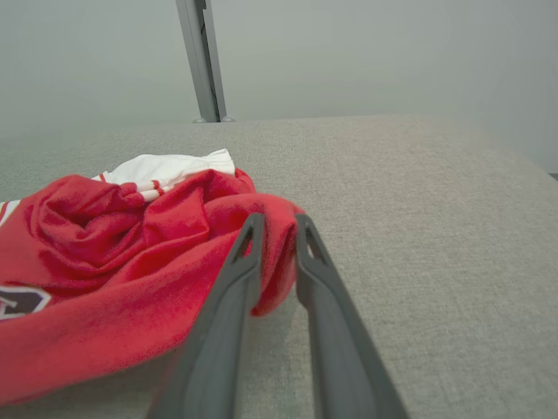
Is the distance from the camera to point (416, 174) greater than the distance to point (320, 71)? no
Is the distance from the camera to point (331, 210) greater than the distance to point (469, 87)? no
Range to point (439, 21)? 54.2 cm
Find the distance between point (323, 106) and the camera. 66.3 cm
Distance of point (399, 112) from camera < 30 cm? no
